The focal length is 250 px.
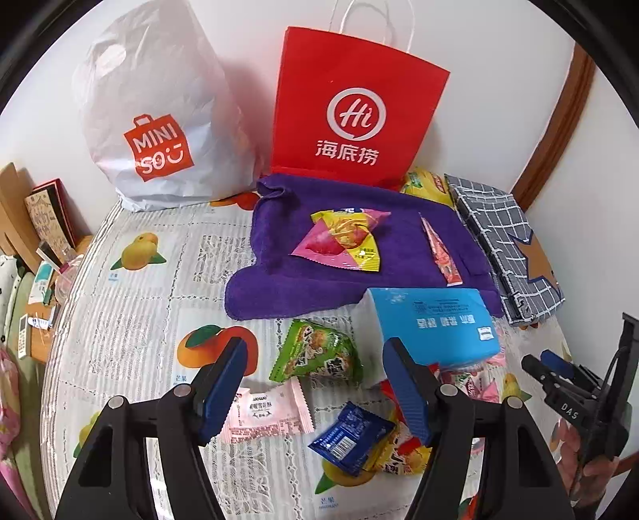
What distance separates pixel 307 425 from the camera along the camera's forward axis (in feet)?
0.61

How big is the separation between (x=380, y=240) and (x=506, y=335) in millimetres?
255

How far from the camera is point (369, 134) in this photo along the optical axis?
30.9 cm

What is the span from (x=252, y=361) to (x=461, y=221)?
0.42 m

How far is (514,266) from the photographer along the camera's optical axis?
358 mm

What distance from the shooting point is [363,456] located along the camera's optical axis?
16.6 cm

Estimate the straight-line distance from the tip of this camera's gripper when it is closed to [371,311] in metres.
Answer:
0.10

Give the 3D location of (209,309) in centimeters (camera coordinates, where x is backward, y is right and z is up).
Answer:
(-24.2, -11.2, -3.3)

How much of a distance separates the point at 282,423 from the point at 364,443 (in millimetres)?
72

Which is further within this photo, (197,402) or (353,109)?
(353,109)

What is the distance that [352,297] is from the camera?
25.6 cm

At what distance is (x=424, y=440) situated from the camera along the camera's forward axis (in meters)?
0.06

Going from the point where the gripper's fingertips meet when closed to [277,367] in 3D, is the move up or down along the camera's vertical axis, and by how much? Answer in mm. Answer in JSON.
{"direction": "down", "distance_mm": 46}

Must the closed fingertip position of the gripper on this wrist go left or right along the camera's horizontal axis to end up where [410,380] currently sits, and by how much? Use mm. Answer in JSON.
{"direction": "right", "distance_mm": 35}

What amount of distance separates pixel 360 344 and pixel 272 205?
20.0cm

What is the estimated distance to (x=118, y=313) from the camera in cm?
21.2

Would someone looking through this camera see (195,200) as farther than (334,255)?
Yes

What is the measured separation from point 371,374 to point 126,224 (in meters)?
0.39

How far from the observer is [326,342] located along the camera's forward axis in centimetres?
19.7

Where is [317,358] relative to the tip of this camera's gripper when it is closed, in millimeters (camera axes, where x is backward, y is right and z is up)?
(-63, 2, -31)

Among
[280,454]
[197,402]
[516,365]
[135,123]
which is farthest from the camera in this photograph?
[516,365]

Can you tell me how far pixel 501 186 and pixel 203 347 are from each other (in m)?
0.78

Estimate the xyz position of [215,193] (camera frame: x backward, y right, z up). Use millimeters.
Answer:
(-333, -149, 127)

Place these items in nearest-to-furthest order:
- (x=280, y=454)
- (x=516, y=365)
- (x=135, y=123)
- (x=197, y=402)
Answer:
1. (x=197, y=402)
2. (x=280, y=454)
3. (x=135, y=123)
4. (x=516, y=365)

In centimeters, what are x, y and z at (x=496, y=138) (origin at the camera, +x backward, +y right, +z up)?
(-39.9, 43.7, 33.5)

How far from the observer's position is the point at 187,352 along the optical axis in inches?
8.22

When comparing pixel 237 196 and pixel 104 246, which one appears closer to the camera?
pixel 104 246
